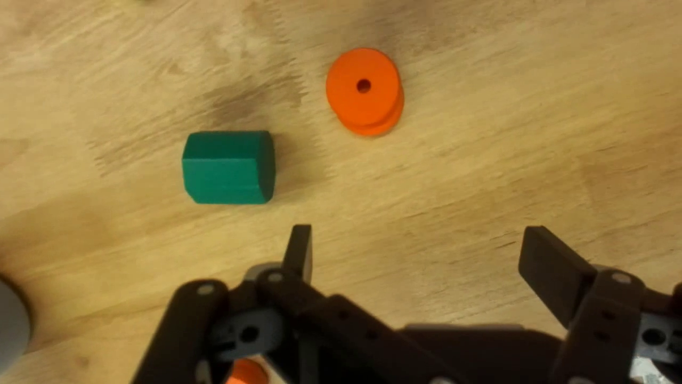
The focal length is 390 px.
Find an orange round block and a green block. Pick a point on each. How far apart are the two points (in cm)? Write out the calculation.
Orange round block: pixel (364, 90), depth ≈ 19.6 cm
Green block: pixel (229, 168), depth ≈ 18.9 cm
Difference in the image plane ≈ 7.6 cm
Depth difference = 19.6 - 18.9 = 0.7 cm
Total distance = √(difference in the image plane² + depth difference²) = √(7.6² + 0.7²) = 7.6 cm
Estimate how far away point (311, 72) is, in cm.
21.3
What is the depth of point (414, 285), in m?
0.238
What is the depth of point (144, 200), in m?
0.238
